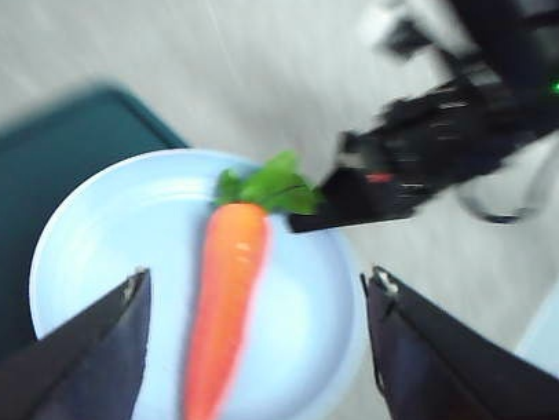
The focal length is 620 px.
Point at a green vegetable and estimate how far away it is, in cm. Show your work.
Position in the image: (276, 186)
Edge pixels: (219, 176), (309, 183)
Apparent size = √((309 - 219)² + (183 - 176)²) = 90 px
Actual size ≈ 6.9 cm
Depth = focal length · actual size / apparent size = 620 · 6.9 / 90 = 47.5 cm
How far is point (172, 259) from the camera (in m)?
0.446
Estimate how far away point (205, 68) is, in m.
0.622
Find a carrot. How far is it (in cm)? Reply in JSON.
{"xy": [240, 232], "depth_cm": 43.6}
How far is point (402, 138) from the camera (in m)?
0.393
